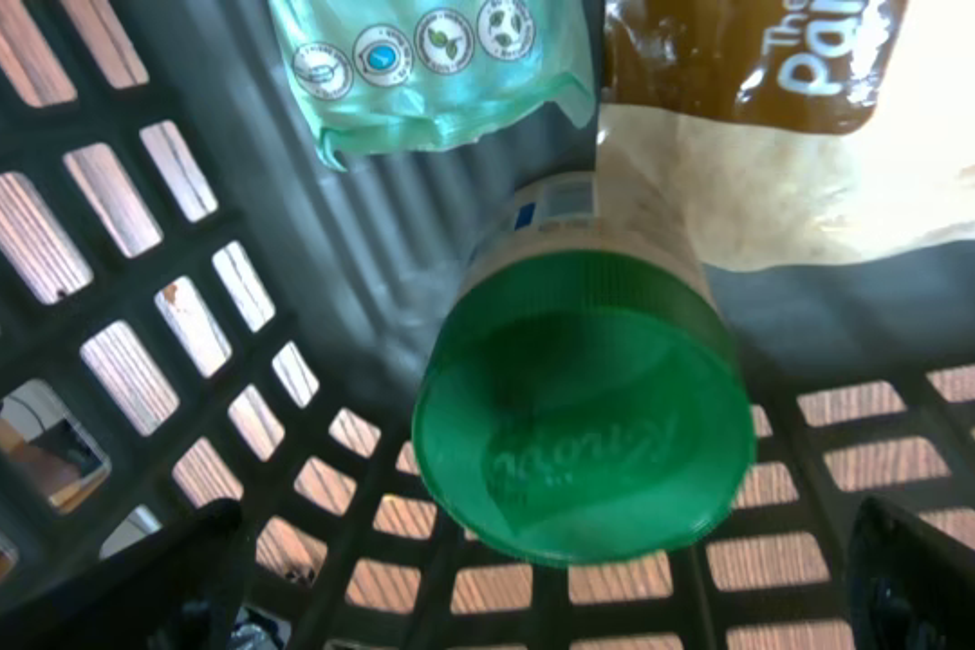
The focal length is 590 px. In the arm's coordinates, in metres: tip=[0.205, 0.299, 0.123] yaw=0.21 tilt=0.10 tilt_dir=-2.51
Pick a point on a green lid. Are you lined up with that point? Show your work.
Green lid: at (584, 434)
Going straight down, the gripper lands at: (521, 449)
Error right in the image ≈ 0.012 m
Error up in the image ≈ 0.005 m
Image right, in the arm's axes = (cos(yaw), sin(yaw)) = (cos(0.21), sin(0.21)) = (0.978, 0.208)
Image up, in the arm's axes = (-sin(yaw), cos(yaw)) = (-0.208, 0.978)
Move = error right × image right + error up × image up = 0.012 × (0.978, 0.208) + 0.005 × (-0.208, 0.978) = (0.011, 0.007) m
New position = tip + move = (0.205, 0.299) + (0.011, 0.007) = (0.216, 0.306) m
Distance to move = √(0.011² + 0.007²) = 0.013 m
Lined up (within 0.02 m)? 0.013 < 0.02, so yes
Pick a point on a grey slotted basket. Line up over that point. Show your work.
Grey slotted basket: at (961, 441)
Going straight down, the gripper lands at: (521, 449)
Error right in the image ≈ 0.113 m
Error up in the image ≈ -0.022 m
Image right, in the arm's axes = (cos(yaw), sin(yaw)) = (cos(0.21), sin(0.21)) = (0.978, 0.208)
Image up, in the arm's axes = (-sin(yaw), cos(yaw)) = (-0.208, 0.978)
Move = error right × image right + error up × image up = 0.113 × (0.978, 0.208) + (-0.022) × (-0.208, 0.978) = (0.115, 0.002) m
New position = tip + move = (0.205, 0.299) + (0.115, 0.002) = (0.320, 0.301) m
Distance to move = √(0.115² + 0.002²) = 0.115 m
Lined up to begin with (within 0.02 m)? 0.115 ≥ 0.02, so no
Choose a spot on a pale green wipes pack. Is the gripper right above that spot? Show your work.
Pale green wipes pack: at (419, 73)
Going straight down, the gripper lands at: (521, 449)
Error right in the image ≈ -0.031 m
Error up in the image ≈ 0.062 m
Image right, in the arm's axes = (cos(yaw), sin(yaw)) = (cos(0.21), sin(0.21)) = (0.978, 0.208)
Image up, in the arm's axes = (-sin(yaw), cos(yaw)) = (-0.208, 0.978)
Move = error right × image right + error up × image up = -0.031 × (0.978, 0.208) + 0.062 × (-0.208, 0.978) = (-0.043, 0.054) m
New position = tip + move = (0.205, 0.299) + (-0.043, 0.054) = (0.162, 0.353) m
Distance to move = √((-0.043)² + 0.054²) = 0.069 m
Lined up (within 0.02 m)? 0.069 ≥ 0.02, so no
